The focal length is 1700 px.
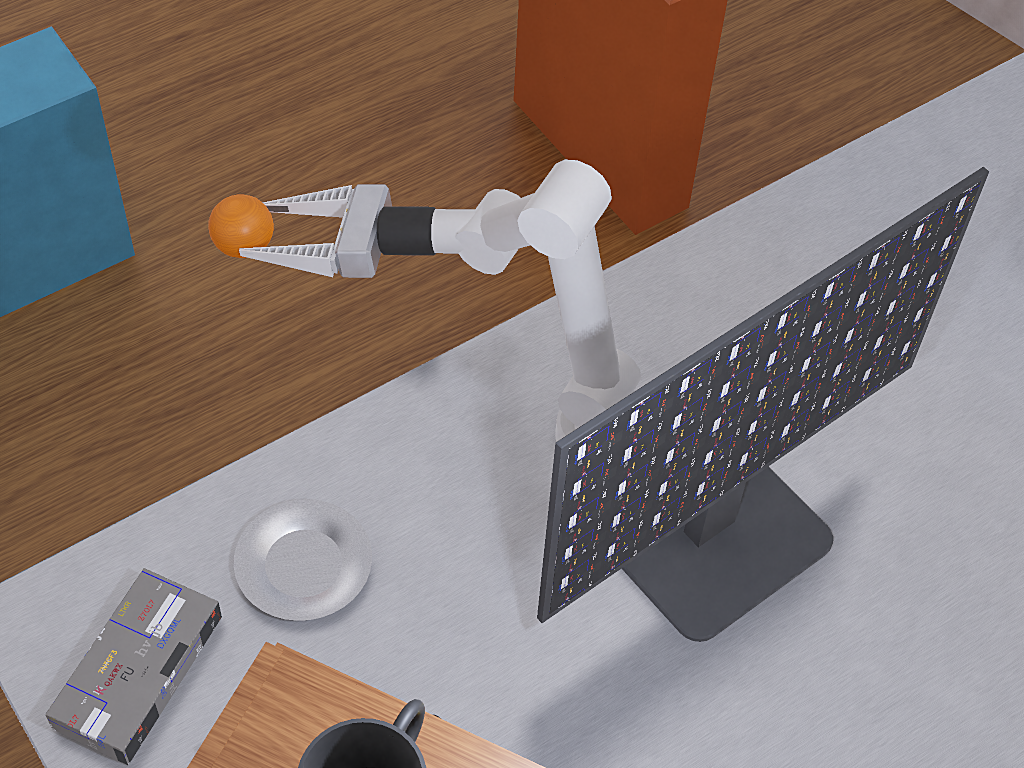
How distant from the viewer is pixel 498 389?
201.8cm

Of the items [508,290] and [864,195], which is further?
[508,290]

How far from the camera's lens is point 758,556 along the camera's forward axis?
189.0cm

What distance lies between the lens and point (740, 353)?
154.9 cm

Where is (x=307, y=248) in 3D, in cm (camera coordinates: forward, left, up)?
(196.8, 23.7, 15.7)

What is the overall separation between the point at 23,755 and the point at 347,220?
109.9cm

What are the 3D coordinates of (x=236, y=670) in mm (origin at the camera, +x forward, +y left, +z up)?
(1800, 292, -303)

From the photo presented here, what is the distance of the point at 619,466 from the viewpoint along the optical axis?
1550 millimetres

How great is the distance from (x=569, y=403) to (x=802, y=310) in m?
0.383

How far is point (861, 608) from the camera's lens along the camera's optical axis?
186.9cm

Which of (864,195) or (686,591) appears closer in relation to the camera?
(686,591)

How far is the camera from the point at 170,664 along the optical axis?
1760 millimetres

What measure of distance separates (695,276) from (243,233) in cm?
56.3

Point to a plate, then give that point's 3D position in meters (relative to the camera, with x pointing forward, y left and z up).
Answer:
[302, 559], at (1.874, 0.231, -0.193)

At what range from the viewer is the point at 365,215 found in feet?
6.508

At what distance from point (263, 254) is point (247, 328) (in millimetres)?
1073

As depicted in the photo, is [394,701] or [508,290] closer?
[394,701]

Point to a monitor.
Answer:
(740, 431)

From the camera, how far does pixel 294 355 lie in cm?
300.6
